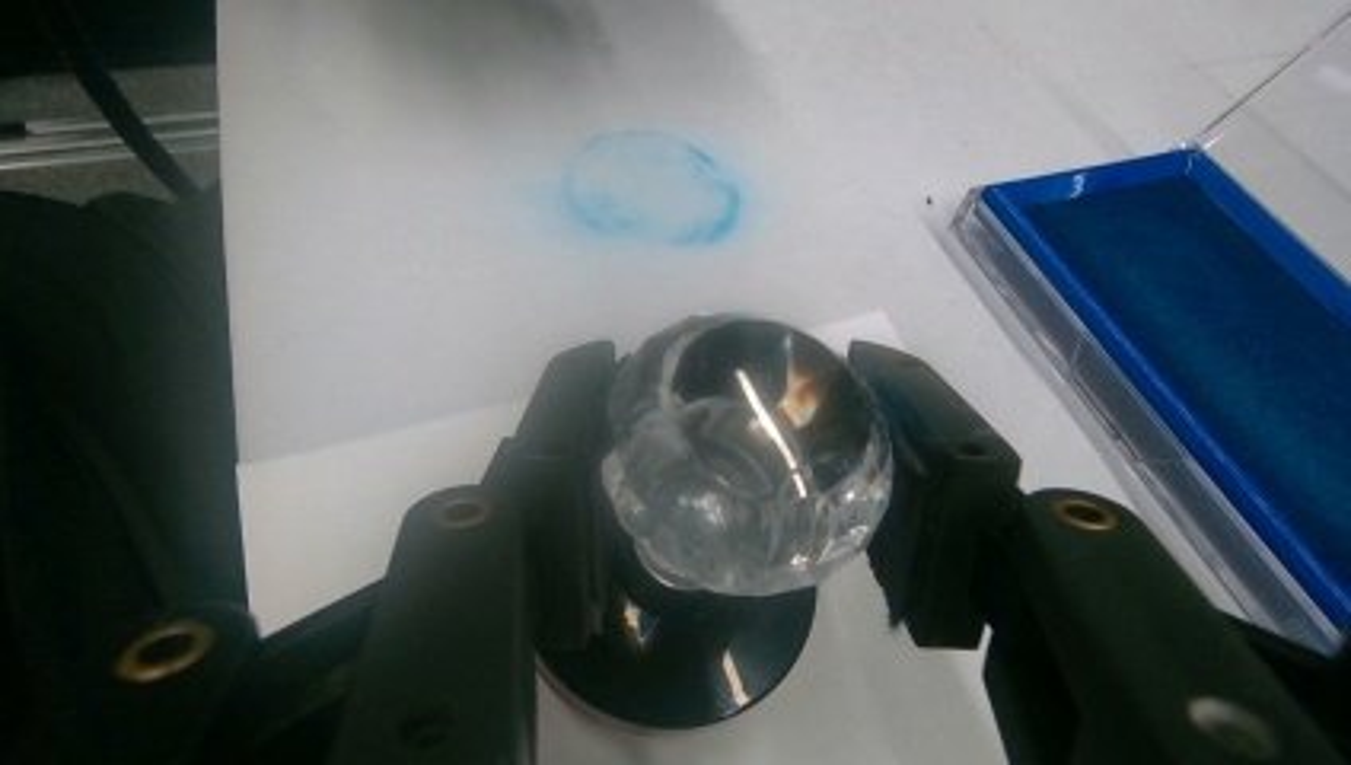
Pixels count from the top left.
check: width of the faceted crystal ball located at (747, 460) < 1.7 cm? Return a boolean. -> false
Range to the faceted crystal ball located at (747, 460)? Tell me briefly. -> Approximately 8.0 cm.
